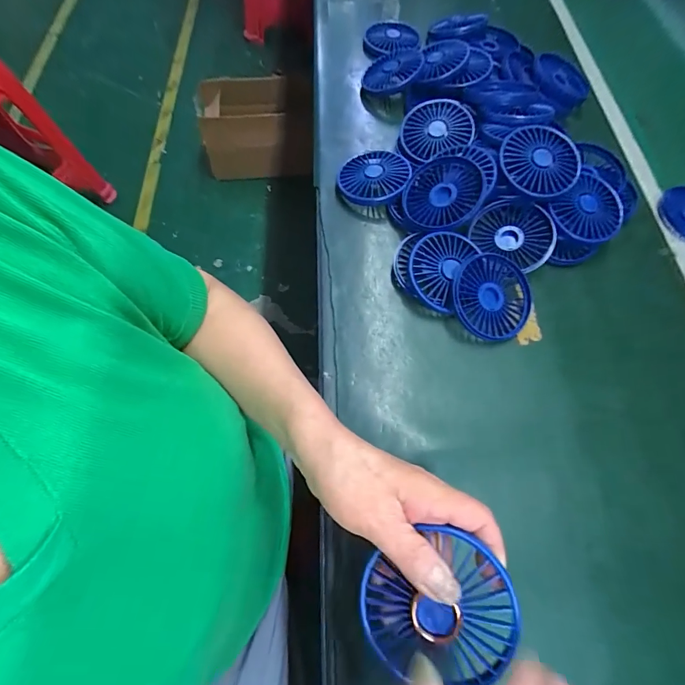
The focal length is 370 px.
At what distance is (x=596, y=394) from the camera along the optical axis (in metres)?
0.362

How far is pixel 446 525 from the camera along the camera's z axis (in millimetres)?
221

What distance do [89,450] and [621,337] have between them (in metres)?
0.462

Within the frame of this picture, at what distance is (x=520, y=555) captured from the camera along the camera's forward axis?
0.304 meters

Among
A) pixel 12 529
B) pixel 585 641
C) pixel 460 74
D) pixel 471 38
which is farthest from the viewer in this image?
pixel 471 38

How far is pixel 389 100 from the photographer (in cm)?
51.2

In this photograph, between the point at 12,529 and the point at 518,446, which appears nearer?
the point at 12,529

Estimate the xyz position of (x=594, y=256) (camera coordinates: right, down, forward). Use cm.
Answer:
(28.1, -9.6, 41.6)

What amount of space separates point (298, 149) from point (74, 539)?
1.464 meters

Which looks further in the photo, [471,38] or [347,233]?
[471,38]

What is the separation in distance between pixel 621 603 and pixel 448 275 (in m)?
0.301

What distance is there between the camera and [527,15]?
653 millimetres

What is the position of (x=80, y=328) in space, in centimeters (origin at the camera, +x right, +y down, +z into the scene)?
(-13.1, -0.7, 18.6)

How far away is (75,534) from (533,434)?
344 millimetres

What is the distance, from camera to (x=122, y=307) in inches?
8.72

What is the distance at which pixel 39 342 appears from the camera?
169mm

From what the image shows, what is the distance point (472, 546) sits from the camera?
0.215m

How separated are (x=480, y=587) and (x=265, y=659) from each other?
12.81 inches

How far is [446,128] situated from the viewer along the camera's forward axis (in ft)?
1.486

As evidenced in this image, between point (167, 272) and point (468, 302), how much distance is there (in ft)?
0.886

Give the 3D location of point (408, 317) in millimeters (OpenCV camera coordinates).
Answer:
(69, -26, 393)

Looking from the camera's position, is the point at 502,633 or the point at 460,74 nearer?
the point at 502,633

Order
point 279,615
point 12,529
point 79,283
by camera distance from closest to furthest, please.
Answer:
point 12,529, point 79,283, point 279,615
